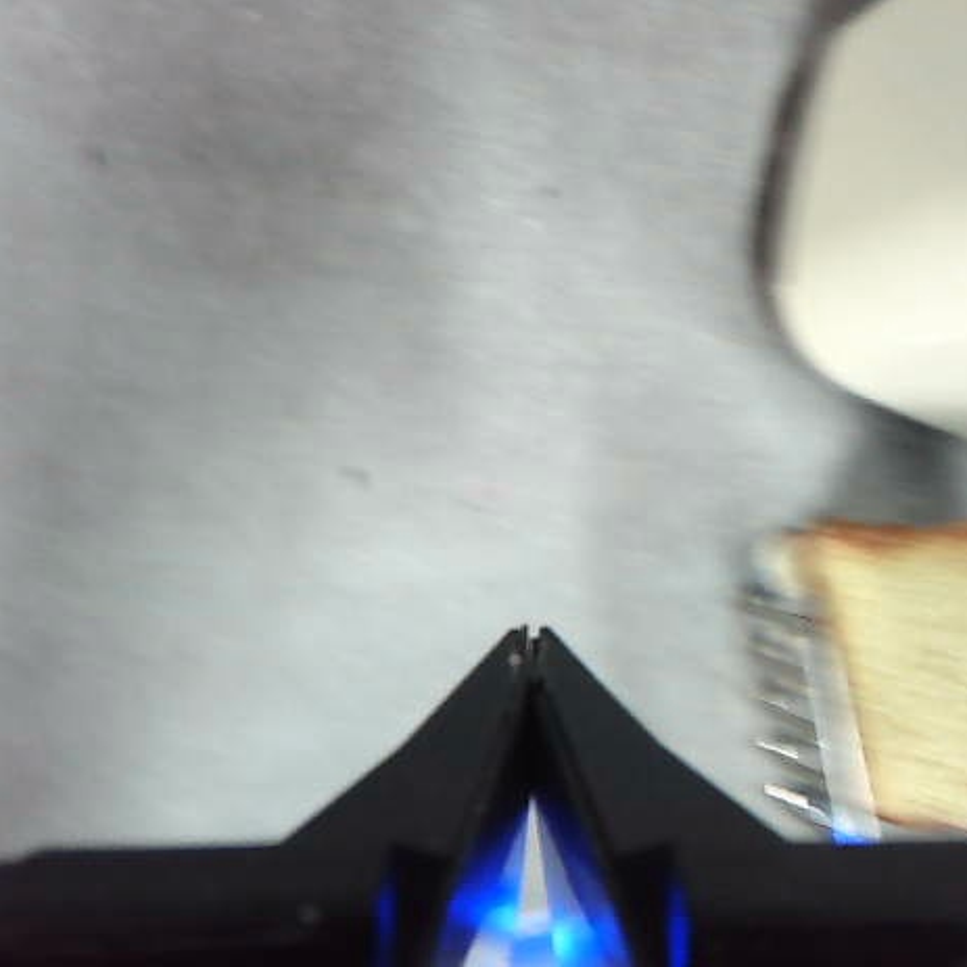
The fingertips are 17.9 centimetres off the counter.
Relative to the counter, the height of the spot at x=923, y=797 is 2.6 centimetres.
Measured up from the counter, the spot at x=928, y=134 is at 8.9 centimetres.
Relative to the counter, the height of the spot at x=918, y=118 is 8.4 centimetres.
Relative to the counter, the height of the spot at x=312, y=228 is 0.0 centimetres.
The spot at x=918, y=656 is 3.8 centimetres above the counter.
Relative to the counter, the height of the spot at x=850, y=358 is 3.3 centimetres.
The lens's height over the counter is 30.5 centimetres.
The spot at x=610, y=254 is 0.0 centimetres above the counter.
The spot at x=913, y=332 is 6.8 centimetres above the counter.
